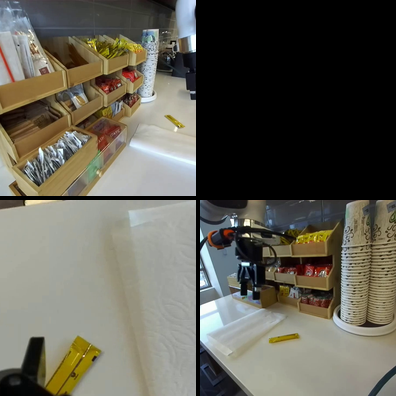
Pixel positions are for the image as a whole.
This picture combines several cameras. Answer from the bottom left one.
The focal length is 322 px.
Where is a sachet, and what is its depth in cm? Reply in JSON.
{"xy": [75, 363], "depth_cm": 32.7}
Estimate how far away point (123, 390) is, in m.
0.331
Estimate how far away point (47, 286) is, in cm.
33.2
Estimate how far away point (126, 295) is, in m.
0.326
